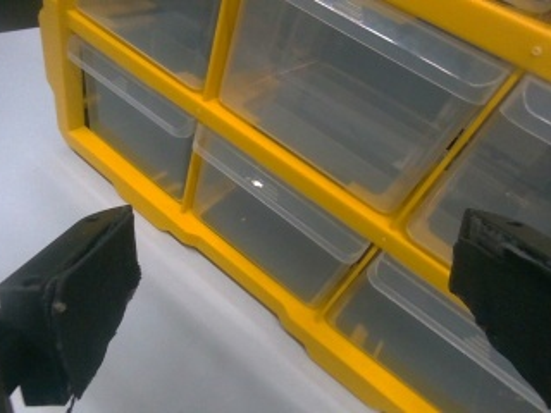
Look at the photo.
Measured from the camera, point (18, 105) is 331 mm away.
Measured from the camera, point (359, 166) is 181 mm away.
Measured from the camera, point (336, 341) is 240 mm away.
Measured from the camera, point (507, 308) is 78 mm away.
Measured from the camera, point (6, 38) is 394 mm away.
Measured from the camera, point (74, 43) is 243 mm away.
